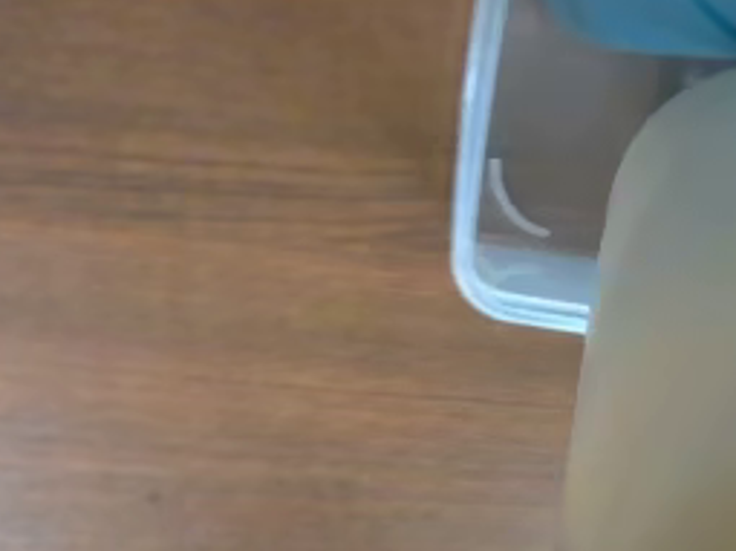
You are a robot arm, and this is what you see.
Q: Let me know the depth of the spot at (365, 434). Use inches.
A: The camera is separated from the spot at (365, 434) by 15.6 in.
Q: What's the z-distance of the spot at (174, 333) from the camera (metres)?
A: Relative to the camera, the spot at (174, 333) sits at a depth of 0.388 m.
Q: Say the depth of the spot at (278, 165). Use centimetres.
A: The spot at (278, 165) lies at roughly 37.8 cm from the camera.
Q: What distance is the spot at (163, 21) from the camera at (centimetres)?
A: In camera coordinates, the spot at (163, 21) has a depth of 37.0 cm.
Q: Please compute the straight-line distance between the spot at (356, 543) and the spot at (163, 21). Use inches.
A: From the spot at (356, 543) to the spot at (163, 21) it is 8.7 in.
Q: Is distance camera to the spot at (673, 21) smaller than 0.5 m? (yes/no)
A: yes
